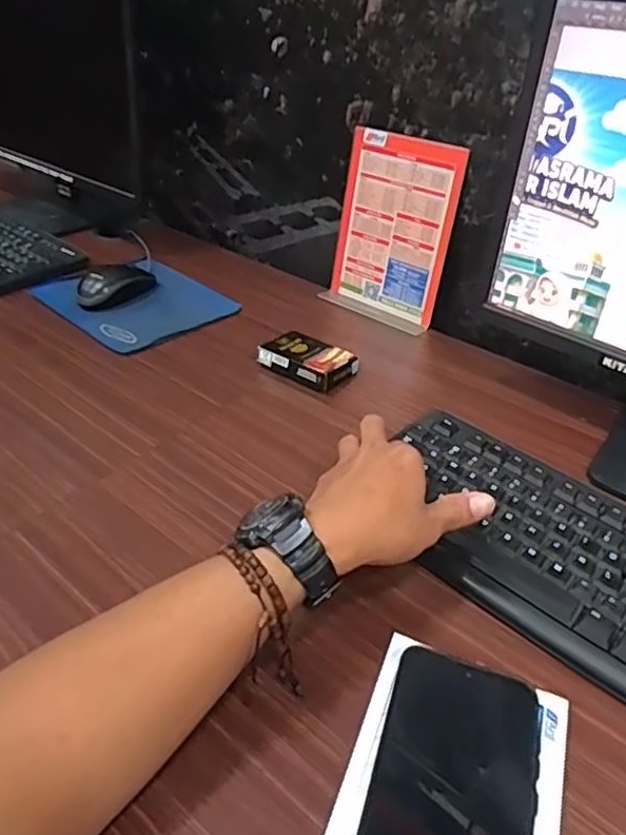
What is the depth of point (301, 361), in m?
0.65
